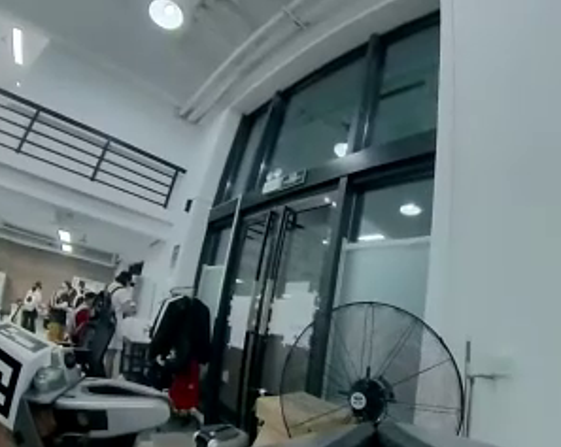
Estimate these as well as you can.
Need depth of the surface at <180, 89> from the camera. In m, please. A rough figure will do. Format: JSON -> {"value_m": 5.1}
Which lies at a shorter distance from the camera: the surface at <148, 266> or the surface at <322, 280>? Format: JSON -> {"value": "surface at <322, 280>"}
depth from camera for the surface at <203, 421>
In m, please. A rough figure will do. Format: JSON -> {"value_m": 2.8}
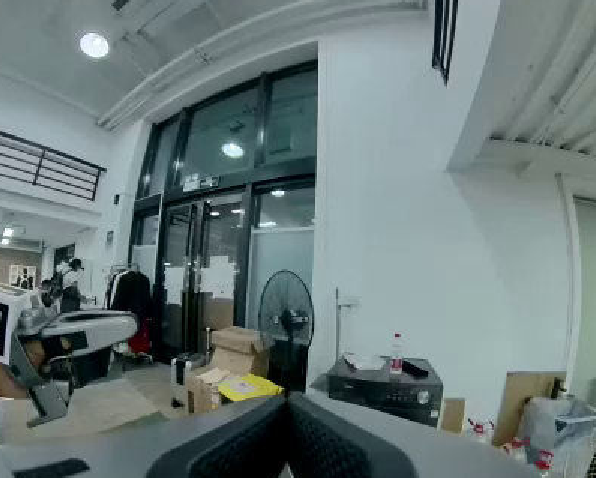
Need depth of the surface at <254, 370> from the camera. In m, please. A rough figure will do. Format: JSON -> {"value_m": 1.8}
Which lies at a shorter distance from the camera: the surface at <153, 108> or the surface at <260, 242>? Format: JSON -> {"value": "surface at <260, 242>"}
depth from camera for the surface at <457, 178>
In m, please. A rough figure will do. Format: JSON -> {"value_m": 1.7}
